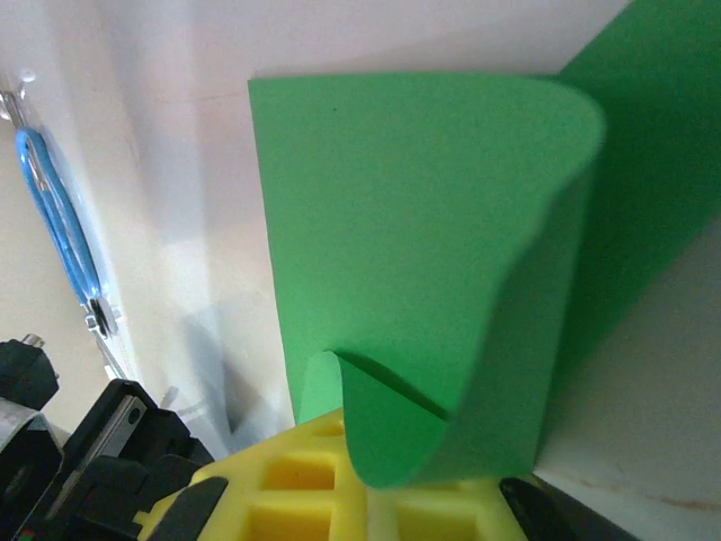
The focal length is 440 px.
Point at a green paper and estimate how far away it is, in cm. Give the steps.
Pixel: (424, 196)
Edges: (425, 74), (444, 478)
Size in pixels = √((444 − 425)² + (478 − 74)²) = 404 px
Actual size ≈ 5.6 cm
Distance from the camera = focal length × actual size ÷ size in pixels = 440 × 5.6 ÷ 404 = 6.1 cm
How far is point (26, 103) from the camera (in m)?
0.394
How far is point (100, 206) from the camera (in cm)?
27.0
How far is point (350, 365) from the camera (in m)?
0.088
